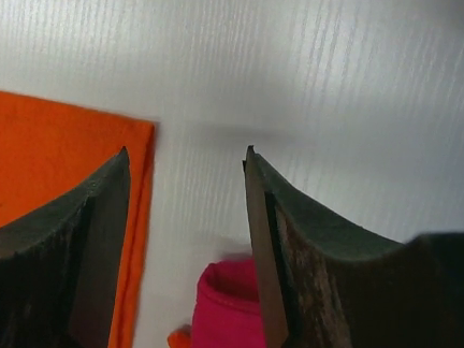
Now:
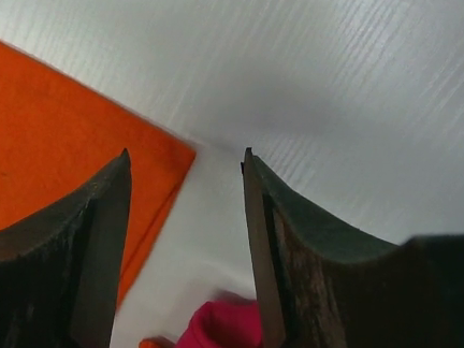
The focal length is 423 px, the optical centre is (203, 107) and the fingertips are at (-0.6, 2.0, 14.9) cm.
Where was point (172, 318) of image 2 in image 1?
[185, 297]
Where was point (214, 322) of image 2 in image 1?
[219, 278]
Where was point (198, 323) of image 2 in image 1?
[204, 281]
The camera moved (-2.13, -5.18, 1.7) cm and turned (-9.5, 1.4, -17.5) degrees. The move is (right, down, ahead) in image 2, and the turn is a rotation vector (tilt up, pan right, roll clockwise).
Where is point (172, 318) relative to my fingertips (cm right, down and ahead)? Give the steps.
In image 1: (185, 297)
Lens distortion: small
Without the rotation = (185, 297) rotated by (9.5, -1.4, 17.5) degrees = (133, 205)
Shift in y = 205 - 318 = -113 px
Pixels from centre = 205 - 107 = 98 px
Depth = (focal length × move down - pixels from centre × move ahead) / shift = (423 × (-5.18) - 98 × 1.7) / (-113) = (-2191.14 - 166.6) / (-113) = -2357.74 / (-113) = 20.9 cm
Right of the camera = (x - centre x) × depth / focal length = (172 - 203) × 20.9 / 423 = -1.5 cm
Down from the camera = (y - centre y) × depth / focal length = (318 - 107) × 20.9 / 423 = 10.4 cm
From the fingertips = (right, down, depth) - fingertips = (-1.5, 10.4, 20.9) - (-0.6, 2.0, 14.9) = (-0.9, 8.4, 6.0) cm
Is that point where the fingertips would close? no
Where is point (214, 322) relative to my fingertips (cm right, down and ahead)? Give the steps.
In image 1: (219, 278)
Lens distortion: small
Without the rotation = (219, 278) rotated by (9.5, -1.4, 17.5) degrees = (169, 198)
Shift in y = 198 - 322 = -124 px
Pixels from centre = 198 - 107 = 91 px
Depth = (focal length × move down - pixels from centre × move ahead) / shift = (423 × (-5.18) - 91 × 1.7) / (-124) = (-2191.14 - 154.7) / (-124) = -2345.84 / (-124) = 18.9 cm
Right of the camera = (x - centre x) × depth / focal length = (214 - 203) × 18.9 / 423 = 0.5 cm
Down from the camera = (y - centre y) × depth / focal length = (322 - 107) × 18.9 / 423 = 9.6 cm
From the fingertips = (right, down, depth) - fingertips = (0.5, 9.6, 18.9) - (-0.6, 2.0, 14.9) = (1.1, 7.6, 4.0) cm
Is that point where the fingertips would close? no
